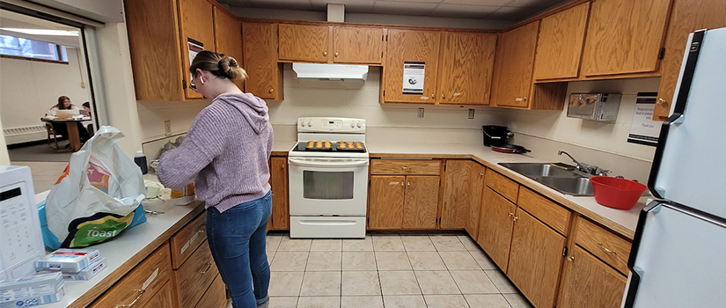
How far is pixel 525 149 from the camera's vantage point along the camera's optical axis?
2.92 metres

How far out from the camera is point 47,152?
1.37 metres

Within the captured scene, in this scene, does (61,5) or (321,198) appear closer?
(61,5)

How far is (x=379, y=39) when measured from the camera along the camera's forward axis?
109 inches

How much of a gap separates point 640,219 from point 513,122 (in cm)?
239

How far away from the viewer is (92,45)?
62.7 inches

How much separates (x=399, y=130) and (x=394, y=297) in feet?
5.94

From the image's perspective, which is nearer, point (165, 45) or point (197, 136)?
point (197, 136)

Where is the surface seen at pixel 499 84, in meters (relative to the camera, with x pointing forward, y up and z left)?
(2.89, 0.71, -1.38)

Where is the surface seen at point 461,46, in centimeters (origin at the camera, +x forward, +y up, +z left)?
(284, 107, -98)

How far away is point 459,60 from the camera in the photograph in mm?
2869

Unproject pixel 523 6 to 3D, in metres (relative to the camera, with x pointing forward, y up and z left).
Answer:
(2.70, 1.39, -1.52)

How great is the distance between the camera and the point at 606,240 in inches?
53.5

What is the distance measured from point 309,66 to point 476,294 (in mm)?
2372

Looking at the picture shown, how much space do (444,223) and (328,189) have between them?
4.07 ft

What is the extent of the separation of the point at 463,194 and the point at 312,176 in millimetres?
1487

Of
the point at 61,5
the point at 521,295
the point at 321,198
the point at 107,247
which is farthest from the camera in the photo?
the point at 321,198

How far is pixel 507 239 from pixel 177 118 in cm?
274

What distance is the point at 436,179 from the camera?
9.16 ft

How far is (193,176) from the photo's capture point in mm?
1127

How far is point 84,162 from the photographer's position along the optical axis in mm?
939

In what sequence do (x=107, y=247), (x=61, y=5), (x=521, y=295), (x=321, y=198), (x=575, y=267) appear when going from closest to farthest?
1. (x=107, y=247)
2. (x=61, y=5)
3. (x=575, y=267)
4. (x=521, y=295)
5. (x=321, y=198)

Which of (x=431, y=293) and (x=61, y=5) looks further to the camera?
(x=431, y=293)
